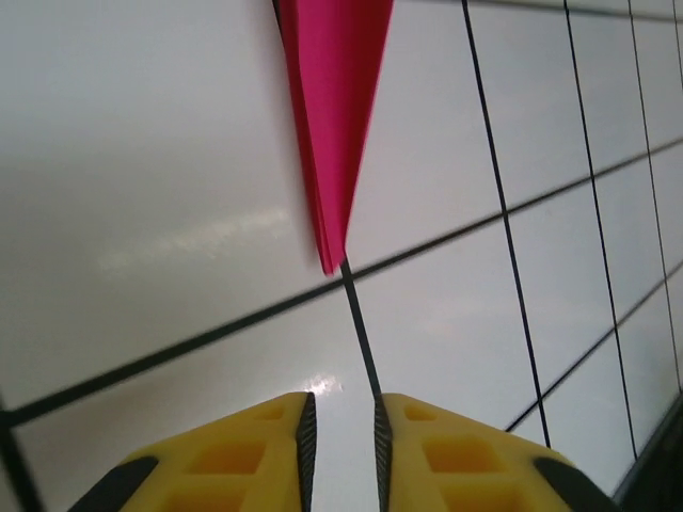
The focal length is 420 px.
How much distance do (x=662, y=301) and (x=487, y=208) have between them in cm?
23.5

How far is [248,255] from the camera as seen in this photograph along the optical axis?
0.126m

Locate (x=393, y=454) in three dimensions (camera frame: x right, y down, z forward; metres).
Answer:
(0.008, 0.030, 0.065)

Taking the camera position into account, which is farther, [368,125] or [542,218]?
[542,218]

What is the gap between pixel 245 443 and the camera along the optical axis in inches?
2.76

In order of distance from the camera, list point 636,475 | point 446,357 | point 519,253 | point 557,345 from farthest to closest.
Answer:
point 636,475
point 557,345
point 519,253
point 446,357

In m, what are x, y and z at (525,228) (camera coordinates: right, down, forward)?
(0.095, -0.015, 0.214)

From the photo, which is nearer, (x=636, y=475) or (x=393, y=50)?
(x=393, y=50)

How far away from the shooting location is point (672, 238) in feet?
1.136

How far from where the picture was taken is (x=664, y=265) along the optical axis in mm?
333

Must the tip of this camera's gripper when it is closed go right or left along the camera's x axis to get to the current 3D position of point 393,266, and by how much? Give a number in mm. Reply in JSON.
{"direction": "right", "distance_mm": 19}

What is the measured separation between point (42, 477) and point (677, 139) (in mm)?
467

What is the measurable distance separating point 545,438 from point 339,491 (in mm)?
136

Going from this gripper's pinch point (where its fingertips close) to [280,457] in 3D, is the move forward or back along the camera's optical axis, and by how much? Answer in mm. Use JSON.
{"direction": "back", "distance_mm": 30}

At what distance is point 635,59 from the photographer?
305mm

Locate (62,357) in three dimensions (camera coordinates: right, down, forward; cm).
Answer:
(-6.5, 2.3, 9.8)

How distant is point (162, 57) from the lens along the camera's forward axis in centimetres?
11.2

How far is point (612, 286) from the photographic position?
275mm

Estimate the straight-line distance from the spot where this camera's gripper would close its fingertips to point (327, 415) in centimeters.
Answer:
5.1

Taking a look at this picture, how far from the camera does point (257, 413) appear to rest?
0.259 ft

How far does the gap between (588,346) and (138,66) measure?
26.9 cm

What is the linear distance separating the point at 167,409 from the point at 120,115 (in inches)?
3.04

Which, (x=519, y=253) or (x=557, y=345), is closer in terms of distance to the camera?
(x=519, y=253)

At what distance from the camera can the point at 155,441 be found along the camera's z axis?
11.0 centimetres

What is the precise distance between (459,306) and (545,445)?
4.16 inches

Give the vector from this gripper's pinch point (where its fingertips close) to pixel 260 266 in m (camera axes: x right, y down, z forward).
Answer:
(-0.025, -0.032, 0.035)

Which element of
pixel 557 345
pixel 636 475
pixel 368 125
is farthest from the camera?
pixel 636 475
